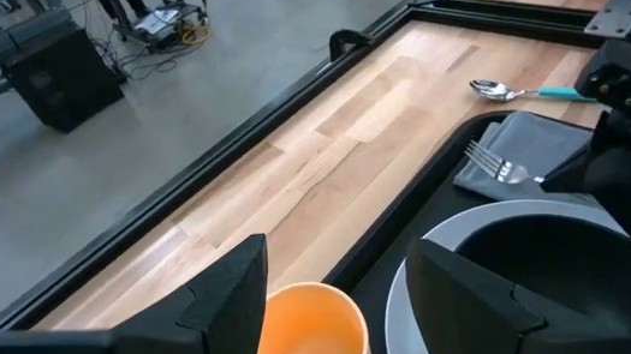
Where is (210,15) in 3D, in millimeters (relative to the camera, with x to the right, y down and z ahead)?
(-1020, -1576, 3759)

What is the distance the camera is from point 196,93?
9.126 feet

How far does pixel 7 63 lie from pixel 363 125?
107.80 inches

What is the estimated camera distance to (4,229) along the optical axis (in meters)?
2.09

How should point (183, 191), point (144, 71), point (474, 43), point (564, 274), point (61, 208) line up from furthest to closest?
point (144, 71) > point (61, 208) > point (474, 43) > point (183, 191) > point (564, 274)

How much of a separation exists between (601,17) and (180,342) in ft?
2.41

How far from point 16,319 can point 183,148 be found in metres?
2.00

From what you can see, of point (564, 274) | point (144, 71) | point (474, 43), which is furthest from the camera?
point (144, 71)

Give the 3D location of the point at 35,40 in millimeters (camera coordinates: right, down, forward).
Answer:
(-1845, -902, 2485)

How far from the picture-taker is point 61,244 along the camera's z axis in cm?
192.1

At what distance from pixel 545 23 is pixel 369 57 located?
277 millimetres

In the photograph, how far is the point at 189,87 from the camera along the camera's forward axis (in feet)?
9.37

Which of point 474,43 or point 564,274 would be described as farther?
point 474,43

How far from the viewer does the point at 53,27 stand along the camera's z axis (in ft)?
8.46

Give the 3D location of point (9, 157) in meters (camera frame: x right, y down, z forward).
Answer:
(-2.147, -0.135, 2.622)

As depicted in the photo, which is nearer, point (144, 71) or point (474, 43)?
point (474, 43)

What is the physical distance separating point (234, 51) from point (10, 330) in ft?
9.80

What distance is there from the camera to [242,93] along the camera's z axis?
2653 millimetres

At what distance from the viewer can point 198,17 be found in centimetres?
360.5

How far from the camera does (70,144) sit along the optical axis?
260.0 cm

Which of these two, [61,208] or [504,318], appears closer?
[504,318]

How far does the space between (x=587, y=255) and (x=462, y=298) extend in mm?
290

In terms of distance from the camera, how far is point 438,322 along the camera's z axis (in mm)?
85
